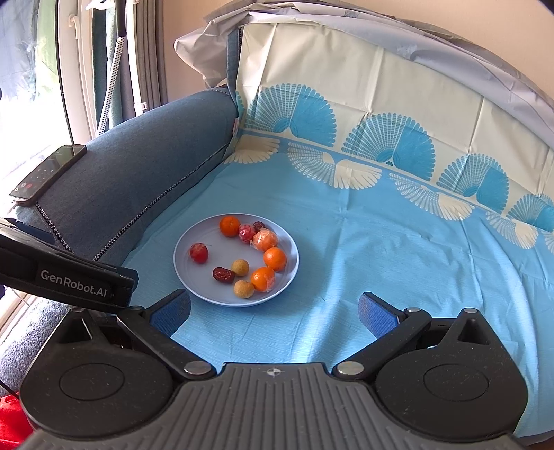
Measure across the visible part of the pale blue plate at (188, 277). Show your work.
True size ≈ 19.6 cm
Edge pixels: (173, 260), (298, 260)
Size in pixels = 298 - 173 = 125 px
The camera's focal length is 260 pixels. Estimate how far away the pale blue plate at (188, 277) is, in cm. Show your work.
Distance = focal length × true size / size in pixels = 260 × 19.6 / 125 = 40.8 cm
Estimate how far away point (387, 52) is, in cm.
51.7
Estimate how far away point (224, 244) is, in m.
0.442
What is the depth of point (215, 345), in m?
0.310
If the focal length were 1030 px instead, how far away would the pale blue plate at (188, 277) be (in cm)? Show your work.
Distance = focal length × true size / size in pixels = 1030 × 19.6 / 125 = 161.5 cm
